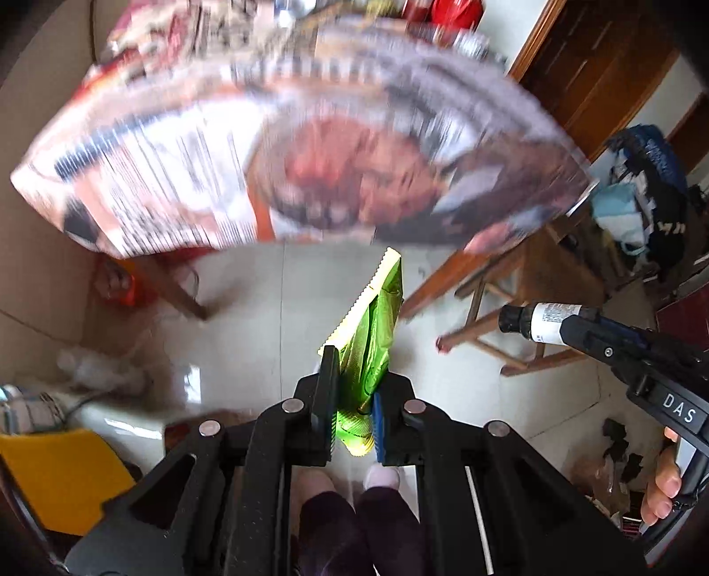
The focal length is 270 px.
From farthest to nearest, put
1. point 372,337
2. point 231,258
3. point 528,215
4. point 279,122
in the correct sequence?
1. point 231,258
2. point 528,215
3. point 279,122
4. point 372,337

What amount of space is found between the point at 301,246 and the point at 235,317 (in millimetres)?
330

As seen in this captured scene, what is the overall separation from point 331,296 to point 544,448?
1.105 meters

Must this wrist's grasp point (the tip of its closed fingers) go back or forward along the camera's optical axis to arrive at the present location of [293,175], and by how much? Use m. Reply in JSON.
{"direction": "forward", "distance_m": 0.102}

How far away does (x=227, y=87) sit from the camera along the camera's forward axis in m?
0.170

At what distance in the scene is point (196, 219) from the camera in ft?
0.897

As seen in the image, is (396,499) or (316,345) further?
(316,345)

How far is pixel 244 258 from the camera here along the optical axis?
87.8 centimetres

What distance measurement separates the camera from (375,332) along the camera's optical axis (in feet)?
0.330

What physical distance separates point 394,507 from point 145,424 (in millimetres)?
781

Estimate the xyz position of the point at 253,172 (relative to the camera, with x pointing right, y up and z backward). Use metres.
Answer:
(-0.093, 0.104, -0.222)

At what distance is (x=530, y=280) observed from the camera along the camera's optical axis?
50.5 cm

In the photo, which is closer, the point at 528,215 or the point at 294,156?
the point at 294,156

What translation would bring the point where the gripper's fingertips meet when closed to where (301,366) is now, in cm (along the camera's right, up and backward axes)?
(-15.9, -20.5, -65.1)

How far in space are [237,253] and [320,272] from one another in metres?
0.303

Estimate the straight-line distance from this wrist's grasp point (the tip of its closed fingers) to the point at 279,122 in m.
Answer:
0.178

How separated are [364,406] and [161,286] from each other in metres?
0.613

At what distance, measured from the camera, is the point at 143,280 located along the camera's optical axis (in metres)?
0.449

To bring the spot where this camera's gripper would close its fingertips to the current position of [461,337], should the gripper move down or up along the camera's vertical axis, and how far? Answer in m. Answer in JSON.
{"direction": "down", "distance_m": 0.116}

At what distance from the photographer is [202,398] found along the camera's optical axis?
678mm

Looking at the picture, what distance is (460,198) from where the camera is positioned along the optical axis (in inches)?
10.87

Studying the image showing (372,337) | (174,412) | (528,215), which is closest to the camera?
(372,337)

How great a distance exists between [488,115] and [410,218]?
152 millimetres

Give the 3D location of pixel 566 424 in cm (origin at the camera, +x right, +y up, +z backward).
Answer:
(97.4, -63.7, -84.2)

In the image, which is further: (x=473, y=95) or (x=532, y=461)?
(x=473, y=95)

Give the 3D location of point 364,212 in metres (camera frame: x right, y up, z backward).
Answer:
(0.011, 0.081, -0.293)

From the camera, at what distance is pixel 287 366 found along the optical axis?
0.774 metres
